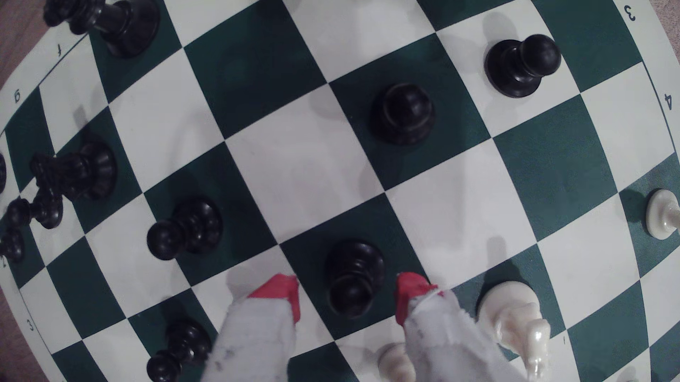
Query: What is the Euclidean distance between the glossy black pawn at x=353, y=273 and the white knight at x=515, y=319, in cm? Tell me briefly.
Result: Just about 4.7 centimetres.
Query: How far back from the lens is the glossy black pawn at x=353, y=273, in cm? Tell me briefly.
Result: 10.9 centimetres.
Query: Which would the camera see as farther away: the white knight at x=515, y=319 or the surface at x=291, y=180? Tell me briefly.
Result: The surface at x=291, y=180, I'd say.
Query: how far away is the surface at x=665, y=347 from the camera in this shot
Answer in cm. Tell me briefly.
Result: About 13.4 centimetres.
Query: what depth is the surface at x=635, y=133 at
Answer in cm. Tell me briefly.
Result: Roughly 12.4 centimetres from the viewpoint.
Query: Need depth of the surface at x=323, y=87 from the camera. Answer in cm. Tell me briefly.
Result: Looks like 12.8 centimetres.
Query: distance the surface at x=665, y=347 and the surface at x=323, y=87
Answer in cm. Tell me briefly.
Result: roughly 18.0 centimetres
